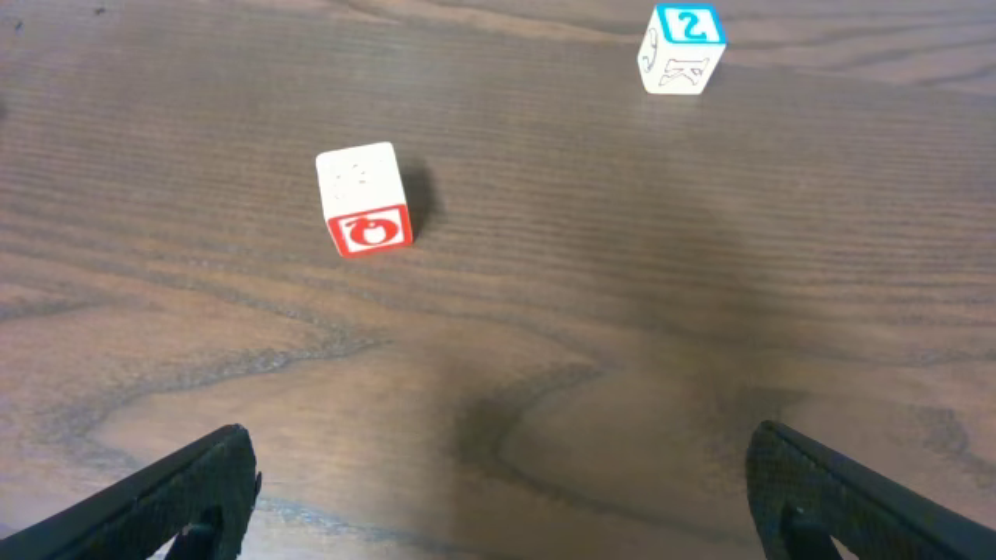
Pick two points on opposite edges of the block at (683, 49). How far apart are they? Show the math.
Real span: about 3.8 cm
Opposite edges: (641, 49), (724, 49)
Span in pixels = 724 - 641 = 83 px
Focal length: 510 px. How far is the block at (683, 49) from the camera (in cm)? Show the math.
Depth = focal length * real span / span in pixels = 510 * 3.8 / 83 = 23.3 cm
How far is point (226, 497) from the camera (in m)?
0.089
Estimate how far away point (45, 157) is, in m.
0.221
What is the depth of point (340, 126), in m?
0.237
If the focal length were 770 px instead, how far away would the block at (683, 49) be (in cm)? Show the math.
Depth = focal length * real span / span in pixels = 770 * 3.8 / 83 = 35.3 cm
